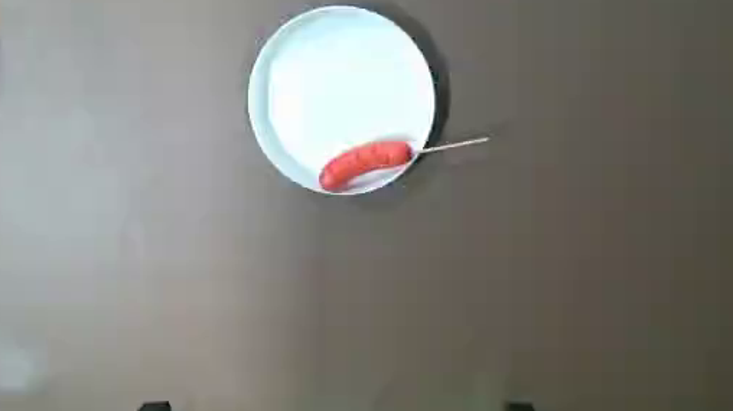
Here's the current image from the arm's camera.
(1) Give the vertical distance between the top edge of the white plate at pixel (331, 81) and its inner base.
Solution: 12 millimeters.
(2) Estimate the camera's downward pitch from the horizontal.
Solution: 75 degrees.
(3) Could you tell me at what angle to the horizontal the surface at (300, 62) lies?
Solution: 2 degrees.
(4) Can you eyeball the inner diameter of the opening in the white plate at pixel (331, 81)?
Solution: 174 millimeters.
